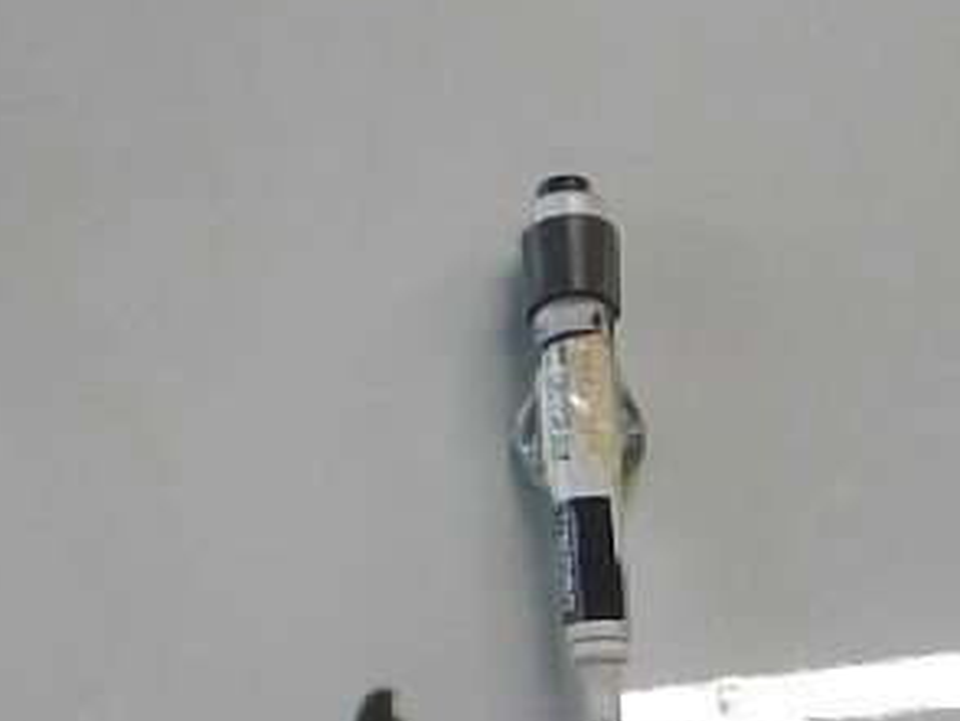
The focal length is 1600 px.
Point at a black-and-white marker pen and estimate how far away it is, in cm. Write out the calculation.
Position in the image: (579, 464)
Edge pixels: (581, 177), (581, 696)
Apparent span = 696 − 177 = 519 px
Real span ≈ 12.0 cm
Distance = focal length × real span ÷ apparent span = 1600 × 12.0 ÷ 519 = 37.0 cm
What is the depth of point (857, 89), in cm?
39.5
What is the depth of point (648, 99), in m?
0.400
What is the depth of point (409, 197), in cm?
40.1
